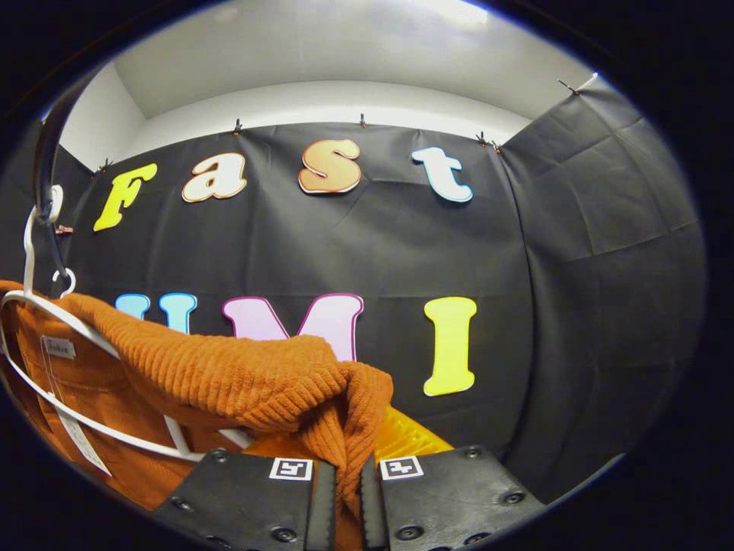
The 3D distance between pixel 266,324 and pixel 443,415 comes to 53.7 cm.
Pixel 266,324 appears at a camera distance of 53.2 cm.
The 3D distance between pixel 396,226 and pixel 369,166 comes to 25.2 cm.
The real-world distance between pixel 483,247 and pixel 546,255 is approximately 26.6 cm.
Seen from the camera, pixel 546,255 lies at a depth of 67.3 cm.
